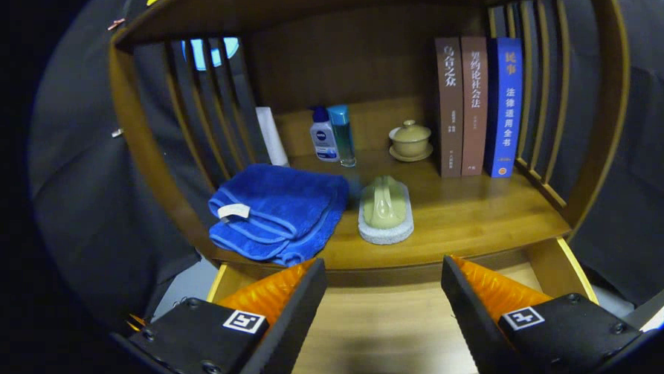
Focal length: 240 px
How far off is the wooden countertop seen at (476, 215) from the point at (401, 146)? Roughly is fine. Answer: About 0.21 metres.
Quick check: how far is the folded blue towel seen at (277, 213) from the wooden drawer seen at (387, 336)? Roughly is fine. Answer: About 0.26 metres.
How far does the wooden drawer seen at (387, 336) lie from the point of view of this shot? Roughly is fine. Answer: About 0.29 metres.
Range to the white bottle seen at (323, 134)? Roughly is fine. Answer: About 0.49 metres.
